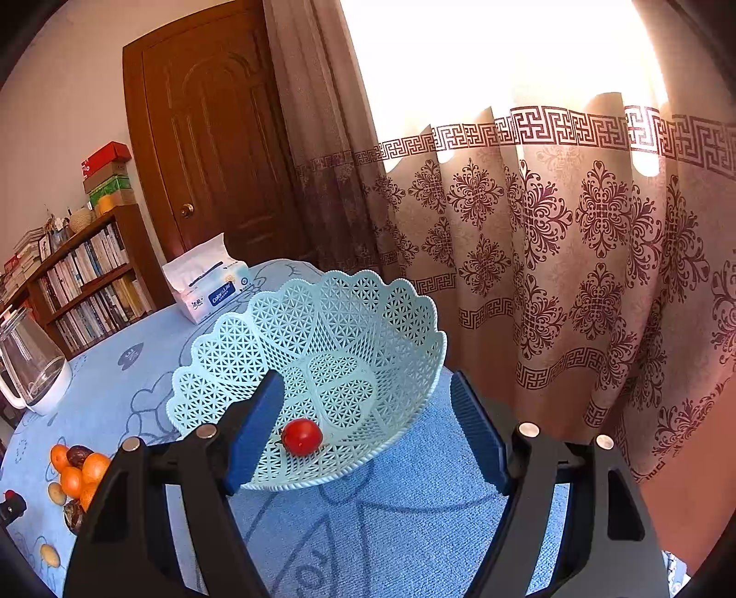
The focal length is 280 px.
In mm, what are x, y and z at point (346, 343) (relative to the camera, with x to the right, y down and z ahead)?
(-17, 40, 269)

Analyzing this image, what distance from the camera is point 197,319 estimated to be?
384 mm

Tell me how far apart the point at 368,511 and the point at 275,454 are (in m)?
0.078

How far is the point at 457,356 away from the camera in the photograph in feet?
2.445

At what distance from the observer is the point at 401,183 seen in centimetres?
69.7

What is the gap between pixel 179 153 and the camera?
1.027m

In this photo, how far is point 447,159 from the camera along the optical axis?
473 mm

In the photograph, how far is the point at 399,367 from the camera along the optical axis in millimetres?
215

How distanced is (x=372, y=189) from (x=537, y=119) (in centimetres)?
78.5

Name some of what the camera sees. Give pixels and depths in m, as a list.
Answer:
- basket [322, 318]: 0.284 m

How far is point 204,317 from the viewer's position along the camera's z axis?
39.5 cm

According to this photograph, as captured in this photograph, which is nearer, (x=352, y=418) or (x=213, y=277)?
(x=352, y=418)

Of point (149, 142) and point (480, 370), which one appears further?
point (149, 142)

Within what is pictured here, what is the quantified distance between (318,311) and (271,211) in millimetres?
1201

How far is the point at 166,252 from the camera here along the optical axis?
3.864ft

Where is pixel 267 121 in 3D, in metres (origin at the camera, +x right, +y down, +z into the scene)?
(-0.481, -0.889, 1.134)

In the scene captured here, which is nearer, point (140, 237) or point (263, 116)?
point (140, 237)

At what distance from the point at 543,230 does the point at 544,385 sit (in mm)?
285
